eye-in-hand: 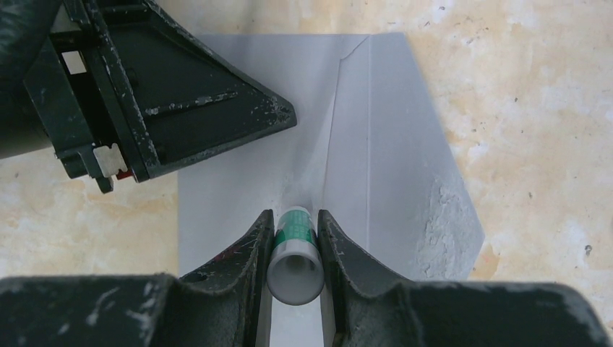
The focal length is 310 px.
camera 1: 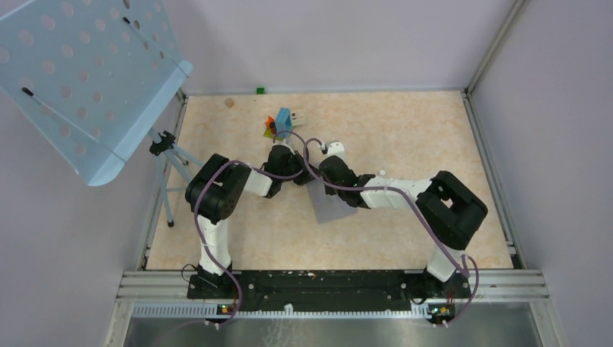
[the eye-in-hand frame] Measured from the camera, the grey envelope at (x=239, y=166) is 7 in away.
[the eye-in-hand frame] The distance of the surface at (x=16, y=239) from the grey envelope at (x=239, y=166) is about 6 in.
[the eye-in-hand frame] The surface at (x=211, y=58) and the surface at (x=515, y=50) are 6 in apart.
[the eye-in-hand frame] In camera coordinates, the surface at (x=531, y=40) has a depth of 7 in.
